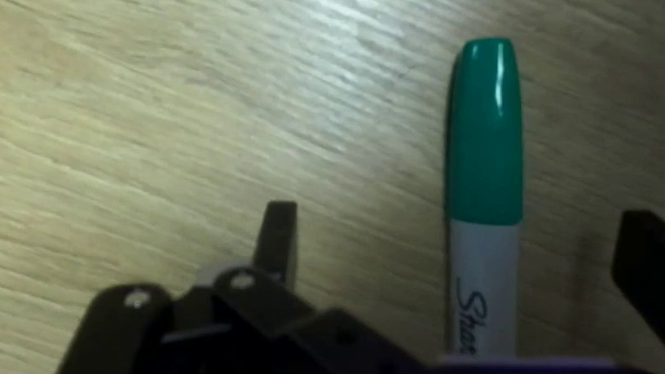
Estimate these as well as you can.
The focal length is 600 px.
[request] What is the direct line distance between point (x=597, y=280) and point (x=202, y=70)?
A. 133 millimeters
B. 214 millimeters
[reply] A
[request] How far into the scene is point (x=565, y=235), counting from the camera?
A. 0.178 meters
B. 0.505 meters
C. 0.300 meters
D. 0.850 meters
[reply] A
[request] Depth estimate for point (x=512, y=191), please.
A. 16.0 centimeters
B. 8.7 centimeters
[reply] A
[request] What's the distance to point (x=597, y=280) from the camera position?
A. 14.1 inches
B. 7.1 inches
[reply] B
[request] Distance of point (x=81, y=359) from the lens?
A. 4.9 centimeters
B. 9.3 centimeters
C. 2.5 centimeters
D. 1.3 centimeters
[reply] B
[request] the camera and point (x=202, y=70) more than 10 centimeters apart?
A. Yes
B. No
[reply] A
